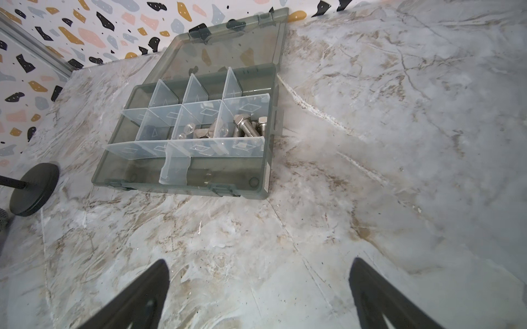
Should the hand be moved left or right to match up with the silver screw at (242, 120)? left
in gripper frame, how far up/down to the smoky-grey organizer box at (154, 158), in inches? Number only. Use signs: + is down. 2.4
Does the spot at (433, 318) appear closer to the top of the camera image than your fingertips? nope
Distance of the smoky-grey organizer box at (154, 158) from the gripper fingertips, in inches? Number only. 12.9
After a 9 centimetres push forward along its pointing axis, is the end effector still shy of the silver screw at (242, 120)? yep
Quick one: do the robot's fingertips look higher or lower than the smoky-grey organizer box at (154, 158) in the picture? lower
